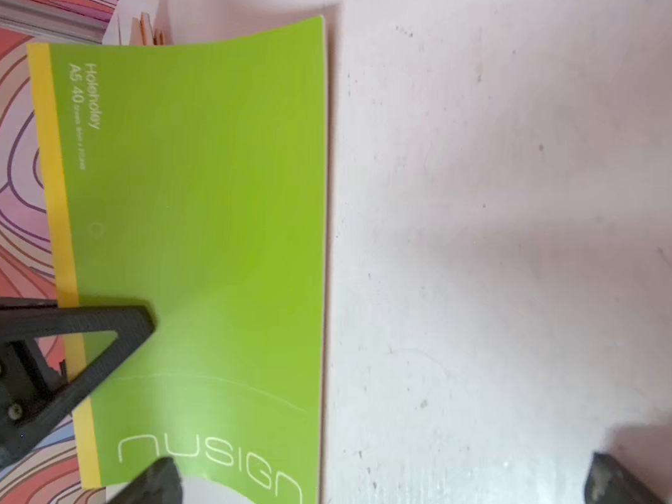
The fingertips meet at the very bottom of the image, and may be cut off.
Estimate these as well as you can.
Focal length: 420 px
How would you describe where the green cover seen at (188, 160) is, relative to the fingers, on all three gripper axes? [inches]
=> Left by 4.2 in / up by 1.0 in / forward by 5.8 in
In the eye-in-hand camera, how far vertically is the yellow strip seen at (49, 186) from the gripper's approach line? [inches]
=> Up by 0.6 in
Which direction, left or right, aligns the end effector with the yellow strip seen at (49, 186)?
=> Left
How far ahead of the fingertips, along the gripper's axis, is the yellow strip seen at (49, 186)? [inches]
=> 5.4 in
